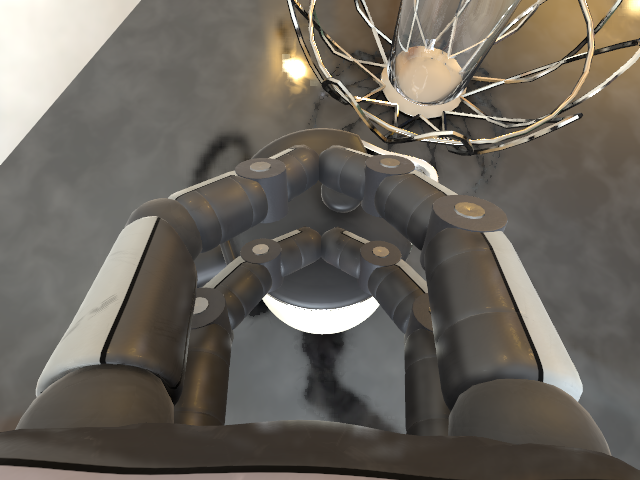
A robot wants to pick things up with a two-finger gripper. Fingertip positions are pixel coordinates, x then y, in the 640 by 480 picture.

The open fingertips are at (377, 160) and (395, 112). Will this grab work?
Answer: Yes

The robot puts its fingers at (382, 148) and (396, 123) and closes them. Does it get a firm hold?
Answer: Yes

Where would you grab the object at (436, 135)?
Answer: [[382, 151], [396, 123]]

